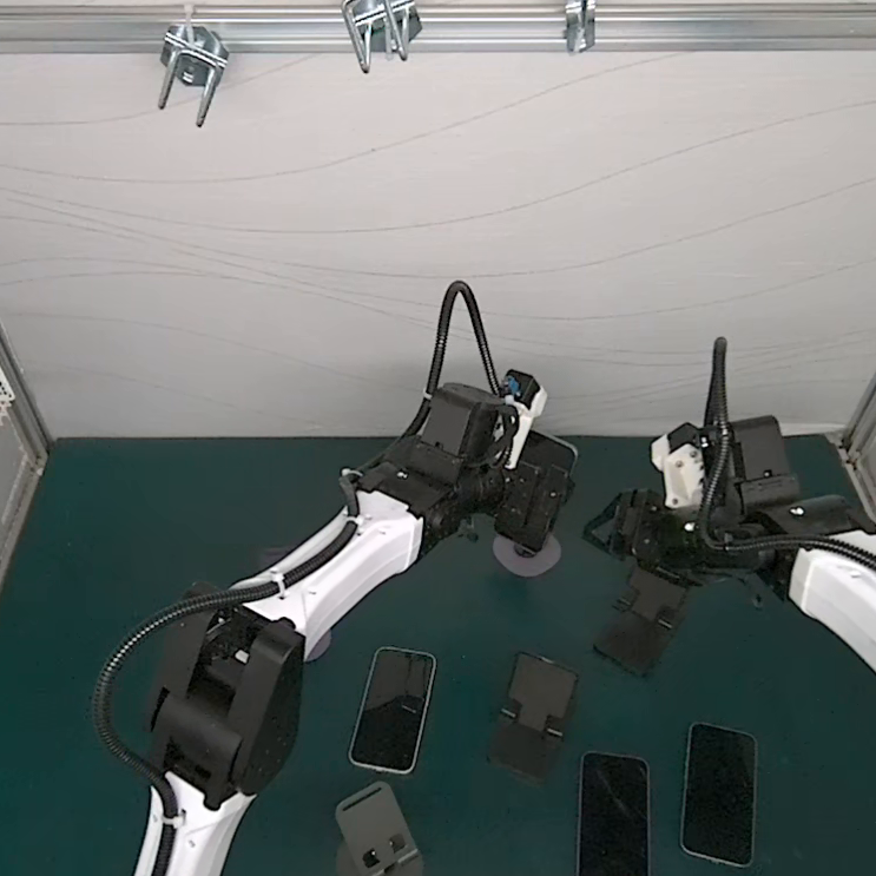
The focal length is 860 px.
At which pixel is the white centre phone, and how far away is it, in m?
(369, 743), 0.934 m
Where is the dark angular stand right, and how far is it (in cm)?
(637, 637), 102.0 cm
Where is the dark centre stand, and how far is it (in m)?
(532, 723), 0.915 m
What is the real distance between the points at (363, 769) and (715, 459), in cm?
48.9
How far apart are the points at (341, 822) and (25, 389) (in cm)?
75.7
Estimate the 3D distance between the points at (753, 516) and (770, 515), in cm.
1.8
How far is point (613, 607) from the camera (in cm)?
101.1
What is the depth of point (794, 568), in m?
0.627
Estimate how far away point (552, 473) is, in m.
0.871
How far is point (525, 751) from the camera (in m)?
0.934
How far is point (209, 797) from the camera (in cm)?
58.6
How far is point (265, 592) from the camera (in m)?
0.584
